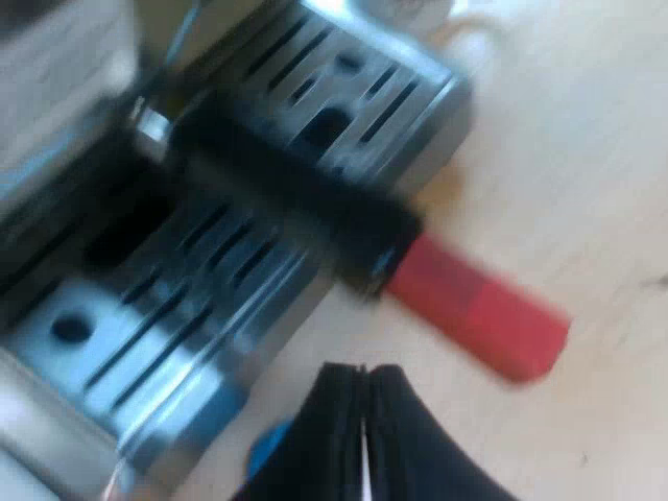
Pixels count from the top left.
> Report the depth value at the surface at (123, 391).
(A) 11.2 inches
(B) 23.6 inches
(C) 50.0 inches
A
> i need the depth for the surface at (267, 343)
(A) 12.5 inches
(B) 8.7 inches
A
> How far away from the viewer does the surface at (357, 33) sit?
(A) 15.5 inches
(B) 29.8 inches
A
